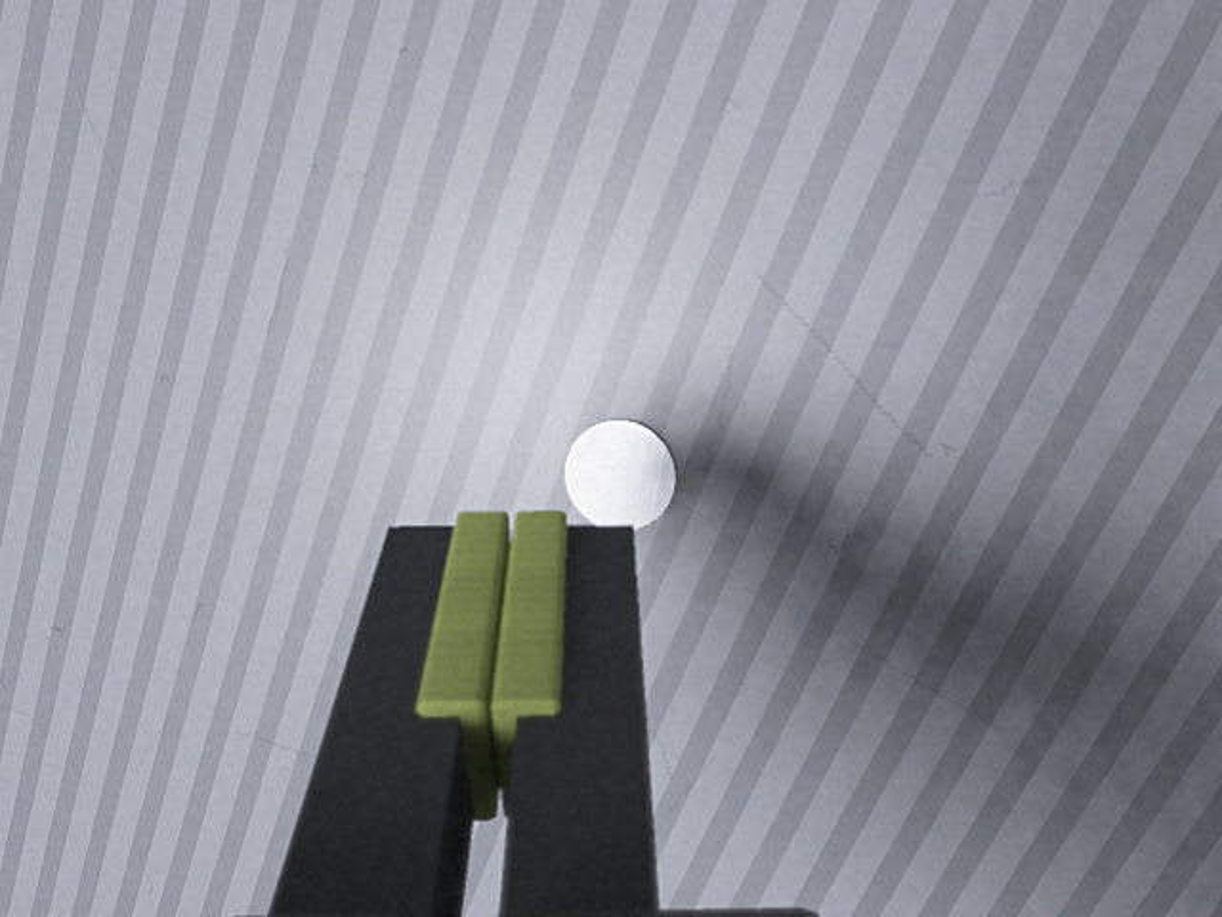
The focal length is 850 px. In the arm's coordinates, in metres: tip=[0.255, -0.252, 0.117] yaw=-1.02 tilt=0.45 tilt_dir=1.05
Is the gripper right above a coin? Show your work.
Coin: pixel (621, 472)
Where the gripper would land: (601, 477)
Error right in the picture ≈ 0.004 m
Error up in the picture ≈ 0.001 m
Picture right, in the arm's axes = (cos(yaw), sin(yaw)) = (cos(-1.02), sin(-1.02)) = (0.523, -0.852)
Picture up, in the arm's axes = (-sin(yaw), cos(yaw)) = (0.852, 0.523)
Move = error right × picture right + error up × picture up = 0.004 × (0.523, -0.852) + 0.001 × (0.852, 0.523) = (0.003, -0.003) m
Goal = tip + move = (0.255, -0.252) + (0.003, -0.003) = (0.258, -0.255) m
Length of the move = √(0.003² + (-0.003)²) = 0.004 m
Lined up (within 0.02 m)? 0.004 < 0.02, so yes
